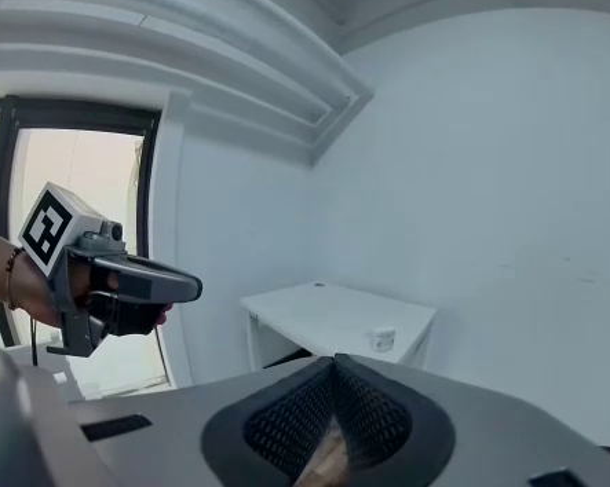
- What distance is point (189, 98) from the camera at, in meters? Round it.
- About 0.90 meters
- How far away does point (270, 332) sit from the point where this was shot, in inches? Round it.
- About 54 inches
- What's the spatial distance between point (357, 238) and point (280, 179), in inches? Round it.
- About 26 inches
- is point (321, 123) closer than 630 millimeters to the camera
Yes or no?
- No
